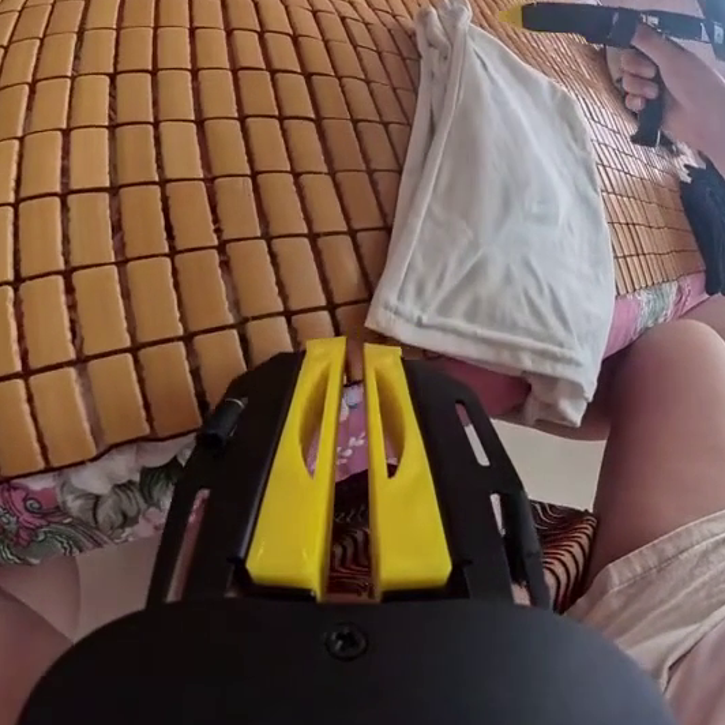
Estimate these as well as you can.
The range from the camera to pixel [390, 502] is 2.9 inches.
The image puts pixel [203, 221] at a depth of 7.0 inches.
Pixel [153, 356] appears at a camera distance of 6.3 inches.
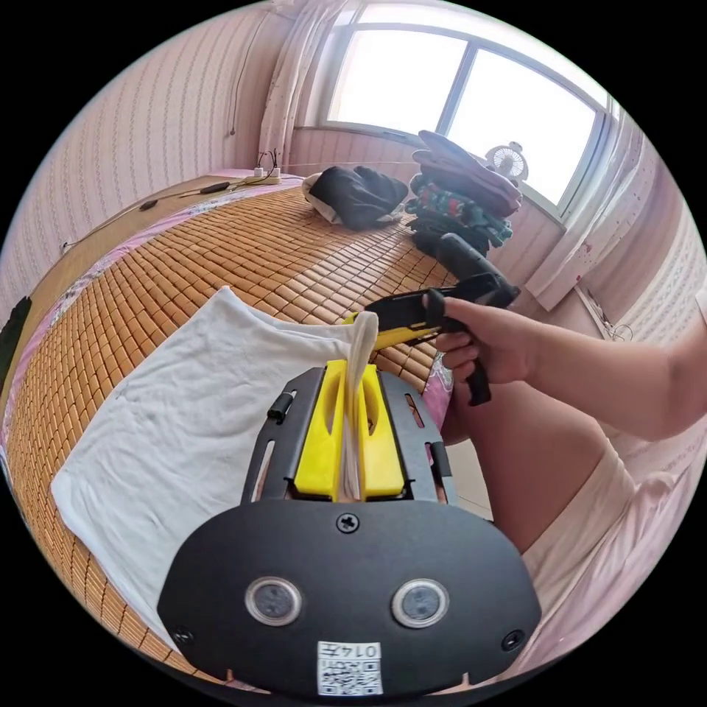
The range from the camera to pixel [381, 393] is 3.9 inches.
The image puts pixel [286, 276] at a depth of 14.8 inches.
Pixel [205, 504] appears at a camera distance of 6.0 inches.
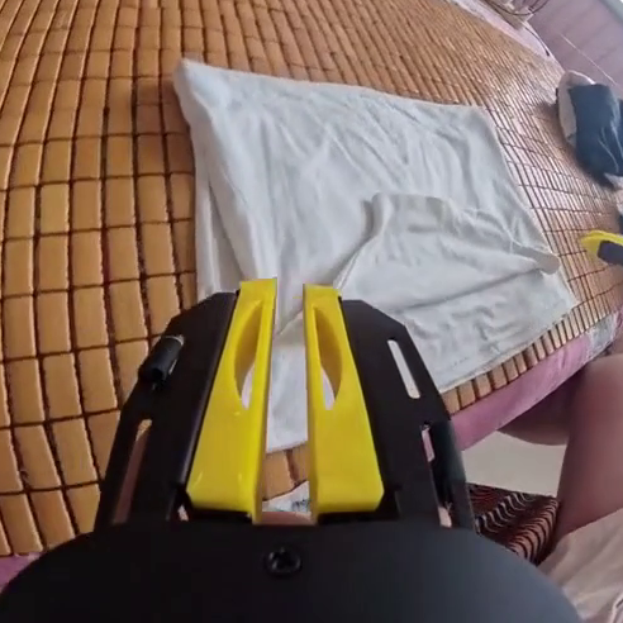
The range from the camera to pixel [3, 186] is 7.8 inches.
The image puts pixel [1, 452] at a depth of 6.6 inches.
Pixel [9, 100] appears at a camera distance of 8.4 inches.
